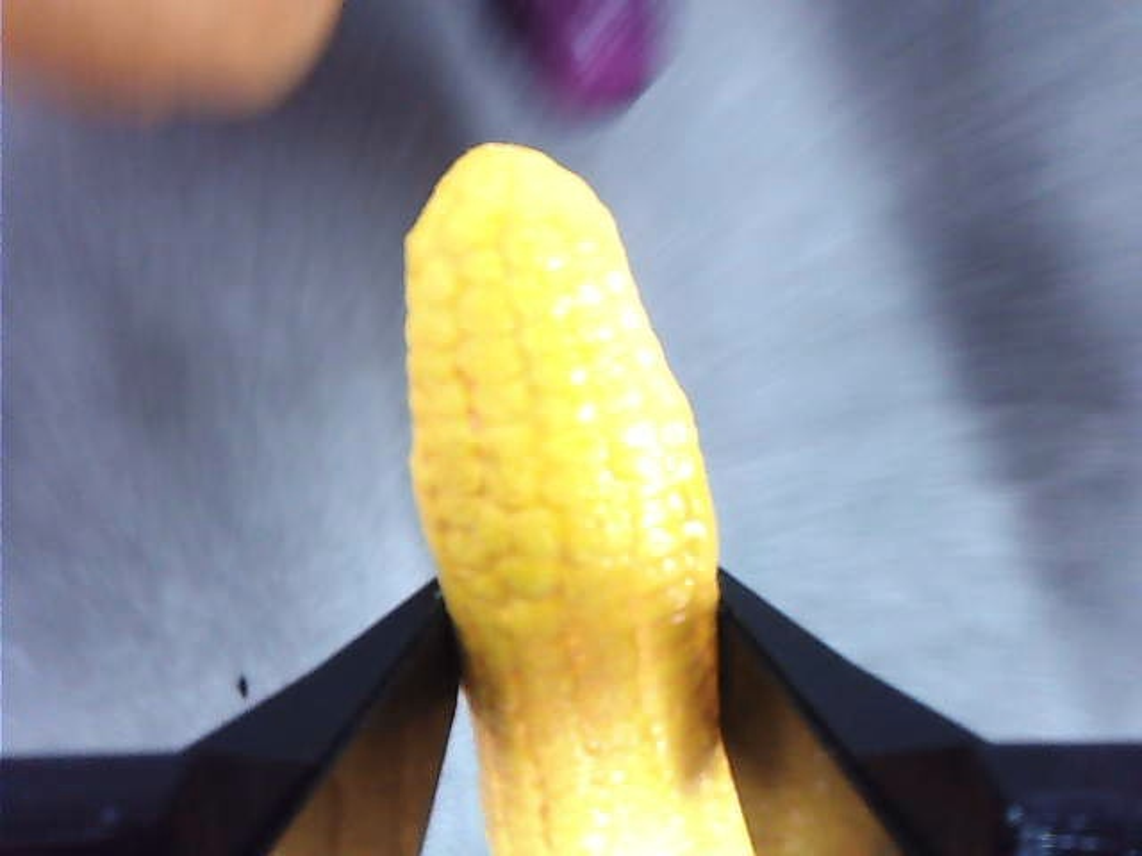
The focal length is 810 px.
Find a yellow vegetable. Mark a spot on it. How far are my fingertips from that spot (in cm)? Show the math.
Where the fingertips would meet: at (584, 592), depth ~ 13.3 cm
Yellow vegetable: at (554, 519), depth ~ 9.9 cm
Ahead = object depth - fingertip depth = 9.9 - 13.3 = -3.4 cm
Right of the fingertips ~ -0.4 cm
Down from the fingertips ~ -1.6 cm
Straight-line distance = sqrt(ahead**2 + right**2 + down**2) = sqrt((-3.4)**2 + (-0.4)**2 + (-1.6)**2) = 3.8 cm
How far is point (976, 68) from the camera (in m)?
0.252
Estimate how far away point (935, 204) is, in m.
0.249
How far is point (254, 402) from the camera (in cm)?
18.1
